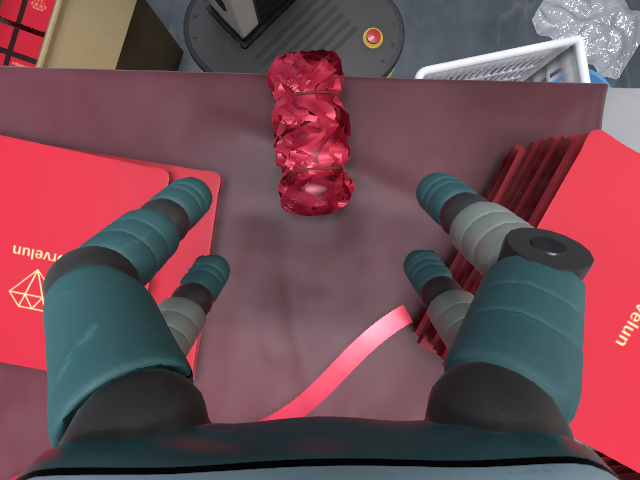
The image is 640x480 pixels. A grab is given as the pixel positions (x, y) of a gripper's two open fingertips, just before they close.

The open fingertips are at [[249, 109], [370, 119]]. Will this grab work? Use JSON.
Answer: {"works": true}

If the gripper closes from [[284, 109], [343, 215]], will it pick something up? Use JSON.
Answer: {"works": false, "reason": "finger_hits_object"}

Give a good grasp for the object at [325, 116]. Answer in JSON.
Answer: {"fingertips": [[260, 145], [365, 136]]}

